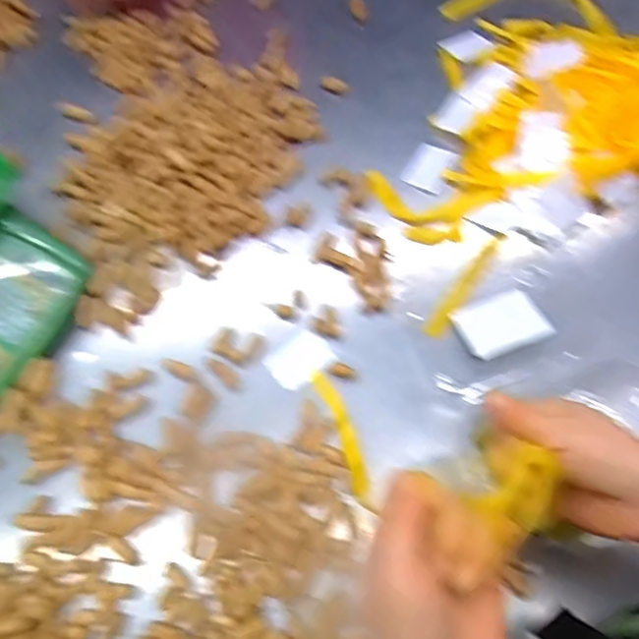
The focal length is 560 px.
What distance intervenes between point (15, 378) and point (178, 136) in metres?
0.321

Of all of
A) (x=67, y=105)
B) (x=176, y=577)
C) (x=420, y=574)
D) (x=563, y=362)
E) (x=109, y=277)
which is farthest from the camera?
(x=67, y=105)

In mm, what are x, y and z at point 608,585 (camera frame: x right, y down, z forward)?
(242, 223, 469)

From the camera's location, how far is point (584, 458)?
12.76 inches

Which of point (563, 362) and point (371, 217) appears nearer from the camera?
point (563, 362)

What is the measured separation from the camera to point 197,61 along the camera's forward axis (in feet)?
2.325

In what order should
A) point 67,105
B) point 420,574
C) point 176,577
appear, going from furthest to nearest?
point 67,105 > point 176,577 > point 420,574

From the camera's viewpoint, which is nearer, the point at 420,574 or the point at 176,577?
the point at 420,574

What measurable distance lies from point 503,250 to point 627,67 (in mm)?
244

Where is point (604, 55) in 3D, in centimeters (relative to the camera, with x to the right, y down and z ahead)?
(32.0, -29.7, 62.8)

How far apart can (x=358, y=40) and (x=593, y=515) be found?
0.615m

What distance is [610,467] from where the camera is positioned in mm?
321

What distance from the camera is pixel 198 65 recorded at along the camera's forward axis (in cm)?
70.6

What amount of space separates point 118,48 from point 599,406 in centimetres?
71.3

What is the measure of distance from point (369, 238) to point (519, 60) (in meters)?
0.289

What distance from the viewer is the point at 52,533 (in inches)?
20.02

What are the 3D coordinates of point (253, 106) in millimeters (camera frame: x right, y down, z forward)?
(-81, -261, 684)

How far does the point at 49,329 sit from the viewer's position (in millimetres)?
574

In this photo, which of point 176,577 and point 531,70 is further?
point 531,70

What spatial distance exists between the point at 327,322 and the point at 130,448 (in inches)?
9.16

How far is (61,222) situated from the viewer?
2.104ft

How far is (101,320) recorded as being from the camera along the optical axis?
1.962 feet

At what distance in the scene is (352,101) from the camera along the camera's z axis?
0.688m
